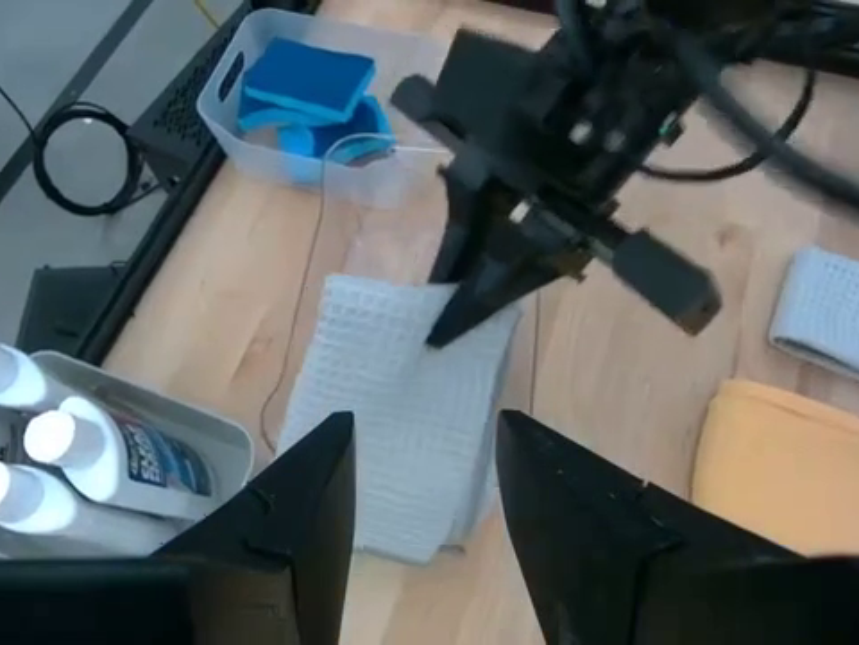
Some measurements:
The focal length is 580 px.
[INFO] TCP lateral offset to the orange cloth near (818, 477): 30.0 centimeters right
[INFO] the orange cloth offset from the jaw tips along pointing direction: 24.1 centimeters
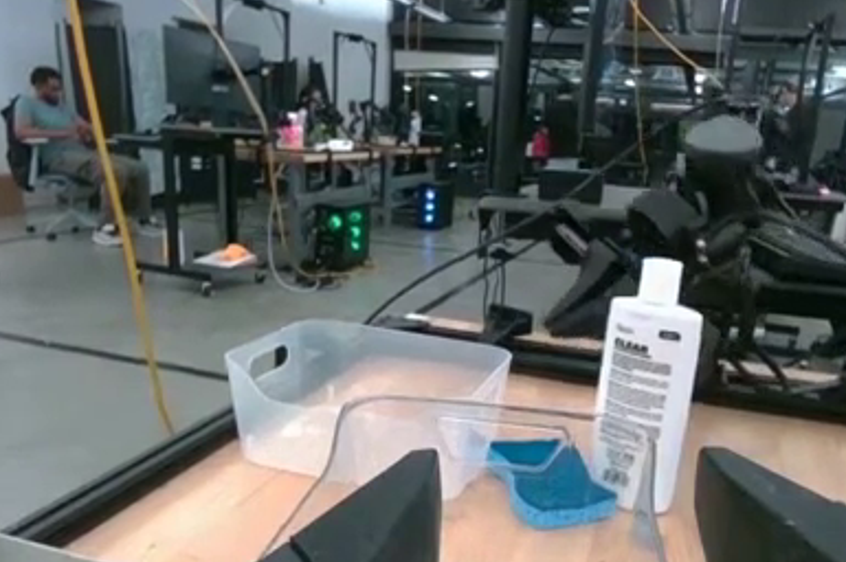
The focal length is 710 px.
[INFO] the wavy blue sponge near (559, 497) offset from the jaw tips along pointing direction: 34.3 centimeters
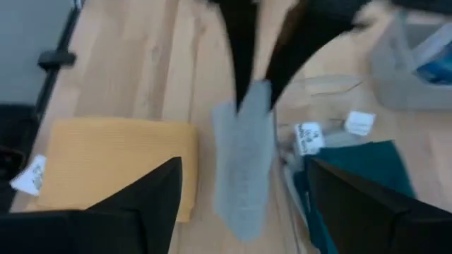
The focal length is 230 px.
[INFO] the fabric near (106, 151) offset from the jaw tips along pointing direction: 18.9 centimeters
